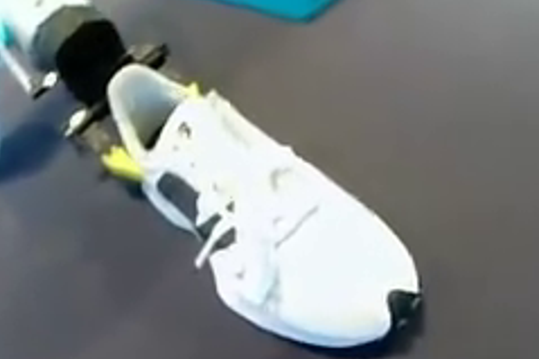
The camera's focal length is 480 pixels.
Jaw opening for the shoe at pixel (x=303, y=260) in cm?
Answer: 9.7 centimeters
